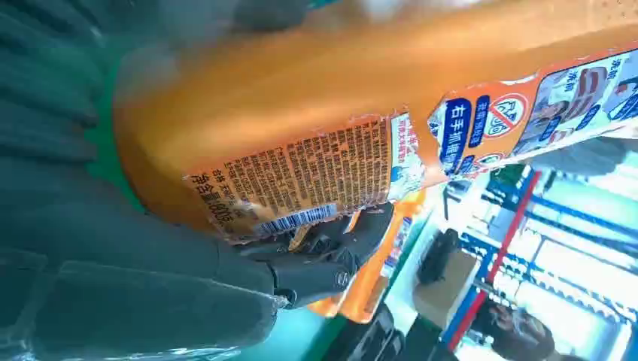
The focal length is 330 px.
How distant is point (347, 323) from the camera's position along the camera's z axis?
24.91 inches

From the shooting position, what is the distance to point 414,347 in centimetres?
147.7
